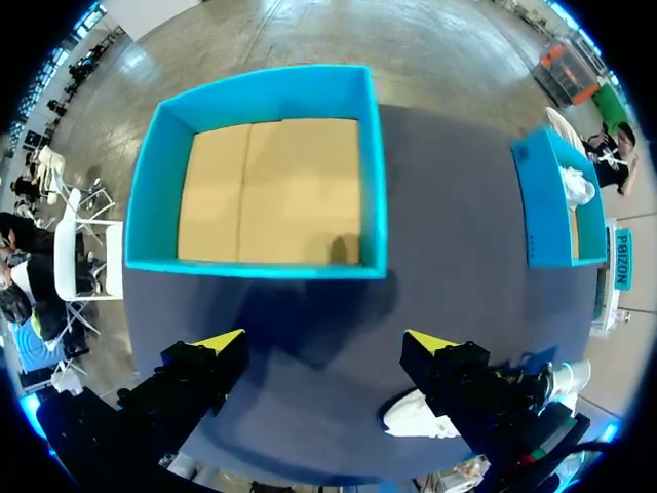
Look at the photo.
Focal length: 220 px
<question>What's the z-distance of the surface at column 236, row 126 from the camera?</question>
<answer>about 36.6 cm</answer>
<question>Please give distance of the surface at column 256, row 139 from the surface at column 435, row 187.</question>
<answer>about 35.3 cm</answer>
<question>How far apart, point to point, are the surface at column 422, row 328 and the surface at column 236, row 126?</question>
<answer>about 53.4 cm</answer>
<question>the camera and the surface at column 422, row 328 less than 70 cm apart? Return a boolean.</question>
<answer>true</answer>
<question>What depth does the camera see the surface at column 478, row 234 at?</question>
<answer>about 35.0 cm</answer>
